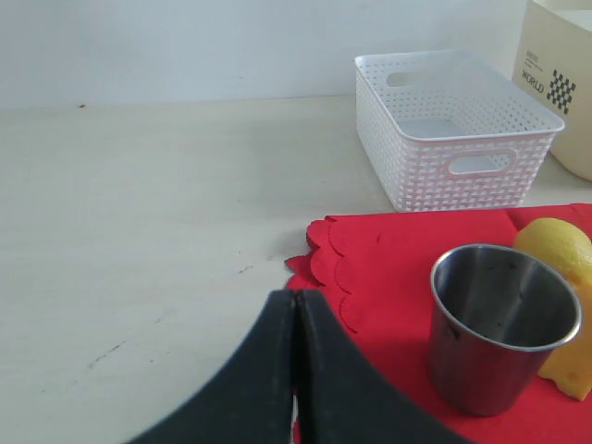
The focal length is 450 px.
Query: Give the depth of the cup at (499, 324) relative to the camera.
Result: Looks like 0.297 metres.
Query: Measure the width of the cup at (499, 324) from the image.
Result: The cup at (499, 324): about 0.099 metres.
